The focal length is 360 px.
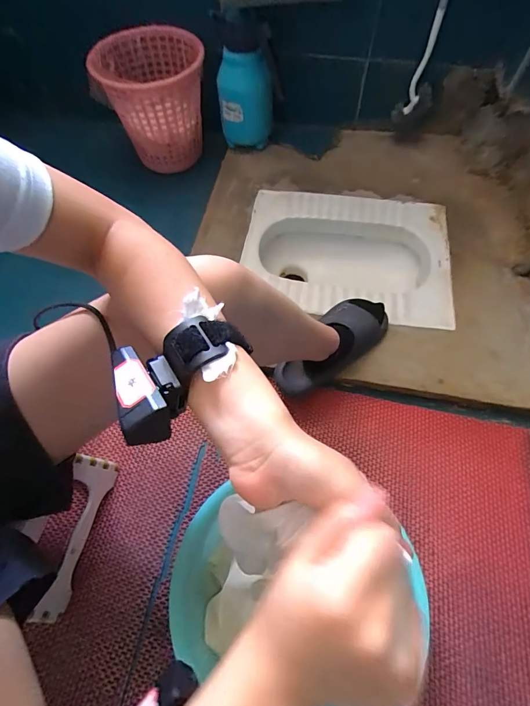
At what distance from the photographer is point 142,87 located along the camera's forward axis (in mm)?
851

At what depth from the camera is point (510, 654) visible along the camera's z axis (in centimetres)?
54.2

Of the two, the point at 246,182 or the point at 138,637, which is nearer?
the point at 138,637

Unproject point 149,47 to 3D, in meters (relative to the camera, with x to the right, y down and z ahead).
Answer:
(-0.314, -0.828, 0.990)

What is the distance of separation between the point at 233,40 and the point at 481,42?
2.028ft

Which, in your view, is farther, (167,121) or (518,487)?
(167,121)

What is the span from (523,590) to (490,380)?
356mm

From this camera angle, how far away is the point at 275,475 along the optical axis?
20.9 cm

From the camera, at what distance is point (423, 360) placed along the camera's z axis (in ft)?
2.42

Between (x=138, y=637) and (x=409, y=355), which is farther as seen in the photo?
(x=409, y=355)

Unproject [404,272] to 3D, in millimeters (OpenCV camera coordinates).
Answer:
(360, -209, 943)

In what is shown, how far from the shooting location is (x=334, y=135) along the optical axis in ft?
3.60

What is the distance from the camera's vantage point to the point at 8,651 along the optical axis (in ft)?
1.07

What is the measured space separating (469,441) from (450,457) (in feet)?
0.17

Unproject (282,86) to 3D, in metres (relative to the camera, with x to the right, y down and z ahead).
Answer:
(0.047, -0.727, 0.995)

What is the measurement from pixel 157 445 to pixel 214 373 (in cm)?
53.2

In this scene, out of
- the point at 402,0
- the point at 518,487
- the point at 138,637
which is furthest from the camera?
the point at 402,0

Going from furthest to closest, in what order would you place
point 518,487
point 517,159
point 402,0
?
point 517,159, point 402,0, point 518,487

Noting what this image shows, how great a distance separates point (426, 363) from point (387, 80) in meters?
0.76

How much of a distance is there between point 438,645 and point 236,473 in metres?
0.57

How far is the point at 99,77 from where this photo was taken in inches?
33.12

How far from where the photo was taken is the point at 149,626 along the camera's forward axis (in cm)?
57.5

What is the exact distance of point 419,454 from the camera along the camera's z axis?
27.70 inches
